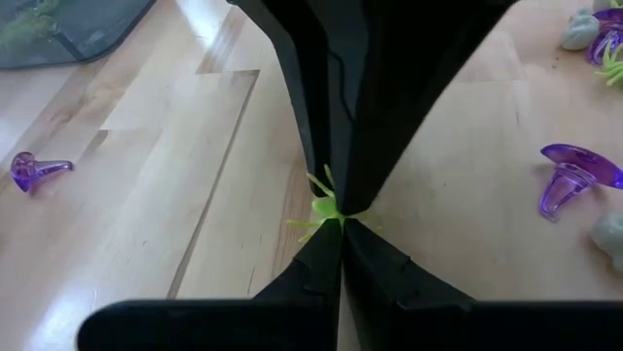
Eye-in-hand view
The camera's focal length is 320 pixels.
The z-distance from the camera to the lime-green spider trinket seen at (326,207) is 12cm.
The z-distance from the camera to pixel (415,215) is 11cm.
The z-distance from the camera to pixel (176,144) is 16cm.
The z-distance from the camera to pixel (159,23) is 24cm.
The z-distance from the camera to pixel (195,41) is 21cm.
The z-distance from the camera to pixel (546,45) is 15cm.
